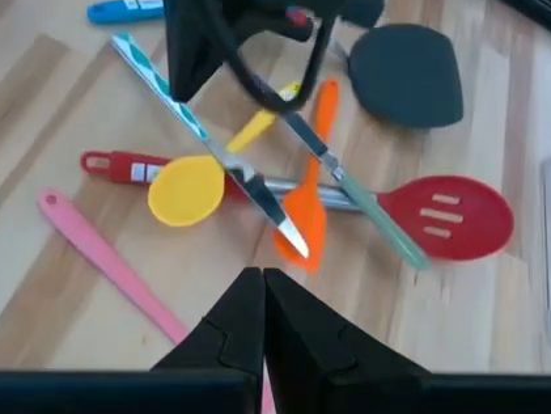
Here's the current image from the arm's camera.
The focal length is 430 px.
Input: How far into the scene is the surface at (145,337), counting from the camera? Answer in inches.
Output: 10.4 in
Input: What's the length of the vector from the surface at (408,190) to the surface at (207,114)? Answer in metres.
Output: 0.180 m
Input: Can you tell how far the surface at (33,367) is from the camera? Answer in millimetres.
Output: 231 mm
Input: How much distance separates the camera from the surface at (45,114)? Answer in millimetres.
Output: 288 mm
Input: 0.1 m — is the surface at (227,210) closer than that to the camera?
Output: No
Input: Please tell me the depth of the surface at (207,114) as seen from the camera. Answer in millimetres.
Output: 347 mm
